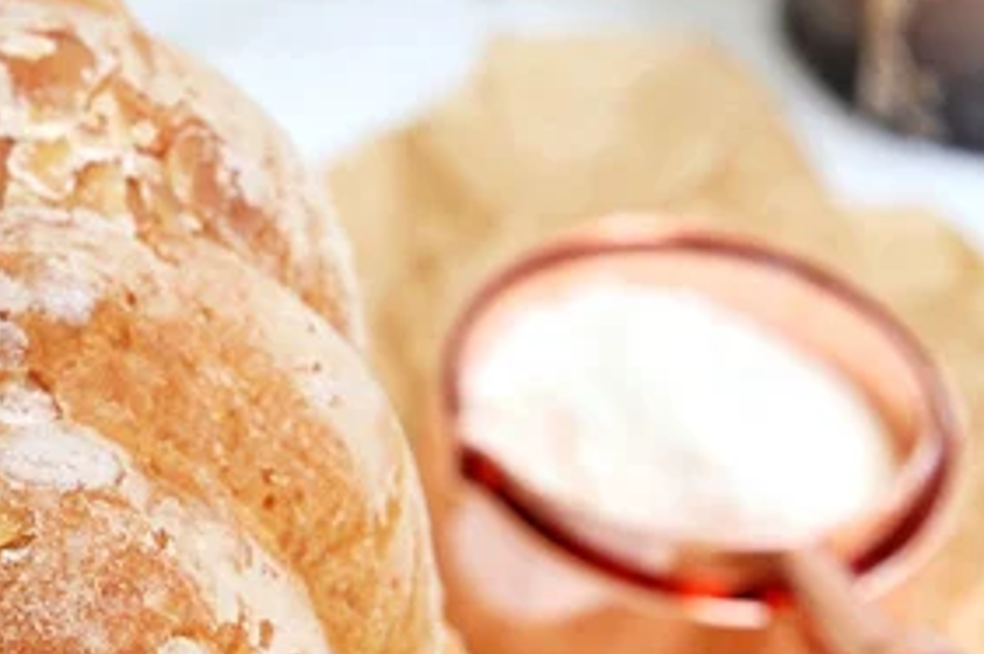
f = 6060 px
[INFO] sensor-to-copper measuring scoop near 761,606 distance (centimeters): 74.2
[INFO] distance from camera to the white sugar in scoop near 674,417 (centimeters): 77.4
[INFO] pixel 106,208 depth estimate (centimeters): 62.2
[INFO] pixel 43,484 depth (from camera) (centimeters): 58.8
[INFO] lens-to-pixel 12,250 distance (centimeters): 61.0
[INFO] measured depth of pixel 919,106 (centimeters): 88.4
